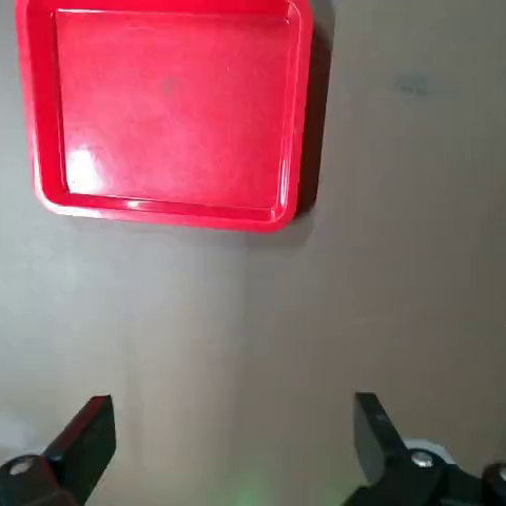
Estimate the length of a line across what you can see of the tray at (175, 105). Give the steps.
Real size ≈ 35.1 cm
Opposite edges: (27, 115), (324, 115)
Size in pixels = 324 - 27 = 297 px
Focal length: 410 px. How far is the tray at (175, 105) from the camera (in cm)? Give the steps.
Distance = focal length × real size / size in pixels = 410 × 35.1 / 297 = 48.5 cm
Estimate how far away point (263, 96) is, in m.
0.472
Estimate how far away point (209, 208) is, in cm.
51.3
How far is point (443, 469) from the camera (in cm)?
9.2
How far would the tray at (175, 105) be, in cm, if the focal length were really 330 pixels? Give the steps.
Distance = focal length × real size / size in pixels = 330 × 35.1 / 297 = 39.0 cm
